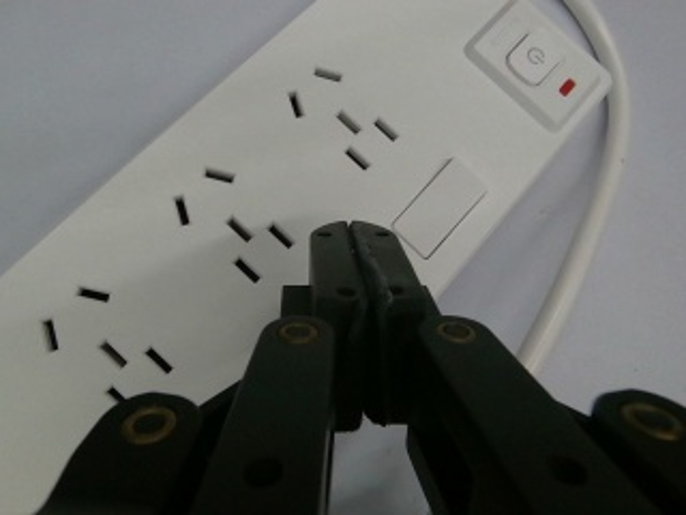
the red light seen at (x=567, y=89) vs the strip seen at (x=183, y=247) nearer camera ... strip
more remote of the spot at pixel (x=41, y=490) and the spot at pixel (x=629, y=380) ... spot at pixel (x=629, y=380)
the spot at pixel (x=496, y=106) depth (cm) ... 14.4
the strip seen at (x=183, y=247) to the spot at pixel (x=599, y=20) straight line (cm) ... 17.4
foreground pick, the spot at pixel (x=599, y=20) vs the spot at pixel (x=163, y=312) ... spot at pixel (x=163, y=312)
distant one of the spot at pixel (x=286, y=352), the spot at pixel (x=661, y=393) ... spot at pixel (x=661, y=393)
